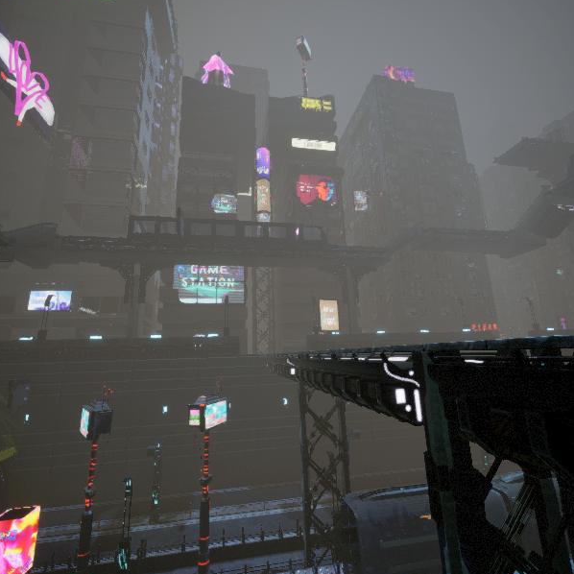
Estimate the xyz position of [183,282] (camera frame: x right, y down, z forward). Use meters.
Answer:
(-14.31, -0.65, 42.53)

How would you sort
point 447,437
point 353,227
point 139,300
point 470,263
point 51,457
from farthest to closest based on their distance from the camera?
1. point 353,227
2. point 470,263
3. point 139,300
4. point 51,457
5. point 447,437

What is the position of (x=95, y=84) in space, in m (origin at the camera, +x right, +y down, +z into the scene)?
(-32.98, -34.85, 52.02)

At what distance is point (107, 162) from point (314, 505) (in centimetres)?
5507

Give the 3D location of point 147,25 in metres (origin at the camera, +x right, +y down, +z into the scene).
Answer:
(-26.58, -49.84, 57.33)

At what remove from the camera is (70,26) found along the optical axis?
174ft

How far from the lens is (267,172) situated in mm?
54209

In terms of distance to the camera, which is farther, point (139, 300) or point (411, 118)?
point (411, 118)

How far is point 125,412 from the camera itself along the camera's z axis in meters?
29.0

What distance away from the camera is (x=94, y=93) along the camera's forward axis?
5110 cm

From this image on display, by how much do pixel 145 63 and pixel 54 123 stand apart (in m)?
20.5

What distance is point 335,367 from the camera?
11.5 metres

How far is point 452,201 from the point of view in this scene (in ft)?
176

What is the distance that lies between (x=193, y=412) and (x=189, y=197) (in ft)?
112

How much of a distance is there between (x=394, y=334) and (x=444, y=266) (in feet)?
69.4

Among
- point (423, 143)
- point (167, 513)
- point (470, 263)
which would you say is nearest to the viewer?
point (167, 513)

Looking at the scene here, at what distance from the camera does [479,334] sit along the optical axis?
38396 mm

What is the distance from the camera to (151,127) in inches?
2422

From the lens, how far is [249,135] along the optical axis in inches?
1959

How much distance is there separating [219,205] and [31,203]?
28441mm

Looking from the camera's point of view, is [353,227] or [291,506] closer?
[291,506]

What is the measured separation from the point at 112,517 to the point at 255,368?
16.1 metres
